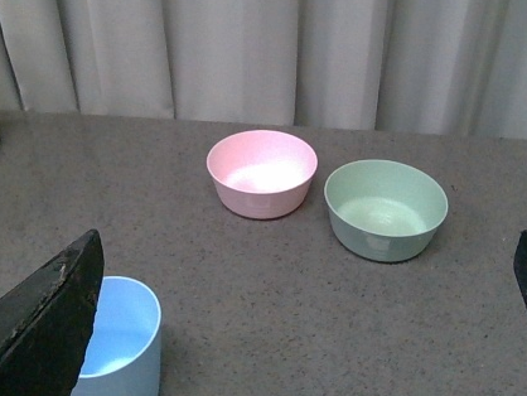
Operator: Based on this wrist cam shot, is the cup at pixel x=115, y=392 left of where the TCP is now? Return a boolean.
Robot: true
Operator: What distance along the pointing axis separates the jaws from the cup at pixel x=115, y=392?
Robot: 108 millimeters
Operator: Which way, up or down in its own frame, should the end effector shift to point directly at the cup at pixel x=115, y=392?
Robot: down
